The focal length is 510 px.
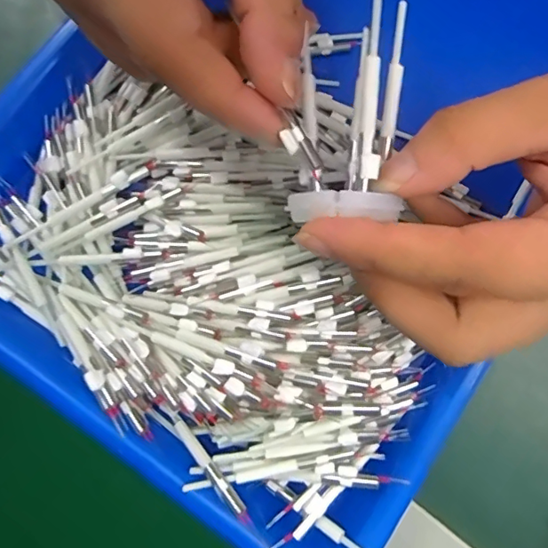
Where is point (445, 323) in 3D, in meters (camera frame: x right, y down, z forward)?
(0.055, 0.015, 0.163)

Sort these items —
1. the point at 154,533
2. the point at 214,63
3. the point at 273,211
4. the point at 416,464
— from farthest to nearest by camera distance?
1. the point at 154,533
2. the point at 273,211
3. the point at 416,464
4. the point at 214,63

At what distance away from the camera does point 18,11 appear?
27.9cm

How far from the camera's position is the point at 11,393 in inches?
31.08

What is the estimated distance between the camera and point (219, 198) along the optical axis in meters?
0.24

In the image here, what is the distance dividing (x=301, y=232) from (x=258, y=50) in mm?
58

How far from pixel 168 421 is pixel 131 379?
2.4cm

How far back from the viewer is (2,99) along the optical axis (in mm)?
246

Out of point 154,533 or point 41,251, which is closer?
point 41,251

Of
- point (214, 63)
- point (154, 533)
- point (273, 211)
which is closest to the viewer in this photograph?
point (214, 63)

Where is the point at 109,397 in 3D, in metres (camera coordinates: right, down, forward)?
(-0.065, 0.047, 0.232)

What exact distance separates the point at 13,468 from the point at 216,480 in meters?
0.66

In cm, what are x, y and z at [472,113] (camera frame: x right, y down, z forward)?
(6.2, -5.0, 14.8)

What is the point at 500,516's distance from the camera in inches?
9.95

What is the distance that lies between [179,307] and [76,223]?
6.6 centimetres

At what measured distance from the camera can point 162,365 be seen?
0.774 feet

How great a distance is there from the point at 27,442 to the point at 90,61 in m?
0.67

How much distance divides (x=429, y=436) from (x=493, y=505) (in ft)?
0.23

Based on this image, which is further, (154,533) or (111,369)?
(154,533)

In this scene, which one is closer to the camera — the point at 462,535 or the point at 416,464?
the point at 416,464

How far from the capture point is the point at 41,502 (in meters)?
0.78

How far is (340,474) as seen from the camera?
223mm

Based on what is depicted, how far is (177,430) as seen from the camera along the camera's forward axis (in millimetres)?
238
